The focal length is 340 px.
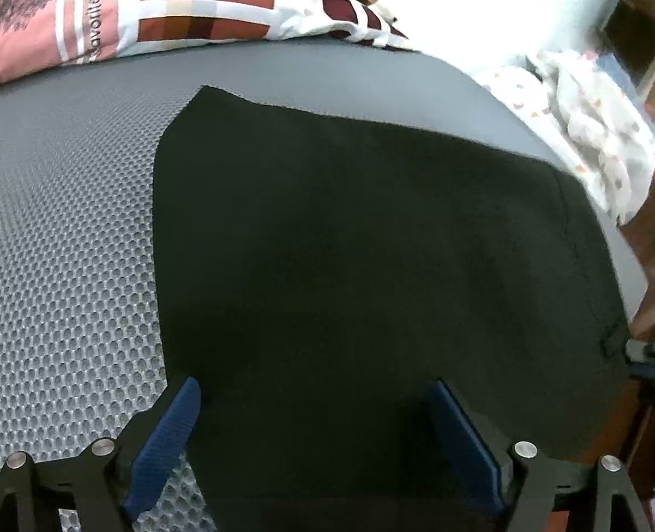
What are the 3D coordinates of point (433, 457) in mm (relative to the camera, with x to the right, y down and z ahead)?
(44, 78, 116)

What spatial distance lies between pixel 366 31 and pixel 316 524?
588 millimetres

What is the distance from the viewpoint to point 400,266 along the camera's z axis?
169mm

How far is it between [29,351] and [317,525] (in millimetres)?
145

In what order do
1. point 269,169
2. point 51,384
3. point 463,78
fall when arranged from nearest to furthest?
point 51,384
point 269,169
point 463,78

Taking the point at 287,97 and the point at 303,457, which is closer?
the point at 303,457

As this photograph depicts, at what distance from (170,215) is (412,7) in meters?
0.725

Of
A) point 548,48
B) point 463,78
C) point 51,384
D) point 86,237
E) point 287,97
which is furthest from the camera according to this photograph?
point 548,48

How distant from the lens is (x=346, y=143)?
0.224 meters

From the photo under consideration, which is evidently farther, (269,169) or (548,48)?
(548,48)

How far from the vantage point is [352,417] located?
0.122m

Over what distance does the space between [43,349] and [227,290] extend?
95mm

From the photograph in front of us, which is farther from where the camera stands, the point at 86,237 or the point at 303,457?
the point at 86,237

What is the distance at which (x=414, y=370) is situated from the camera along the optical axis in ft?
0.454

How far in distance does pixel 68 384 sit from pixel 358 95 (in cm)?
35.7

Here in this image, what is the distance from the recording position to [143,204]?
170mm

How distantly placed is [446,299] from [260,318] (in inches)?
3.67

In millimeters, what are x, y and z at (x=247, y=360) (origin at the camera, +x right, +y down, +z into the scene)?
(-32, 37, 127)

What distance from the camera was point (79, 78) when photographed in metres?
0.242

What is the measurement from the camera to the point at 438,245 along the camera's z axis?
0.183m

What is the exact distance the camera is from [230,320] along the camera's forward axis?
0.440 feet

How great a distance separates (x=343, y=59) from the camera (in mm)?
398

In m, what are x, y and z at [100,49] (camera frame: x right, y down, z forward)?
(-0.249, -0.250, 0.252)
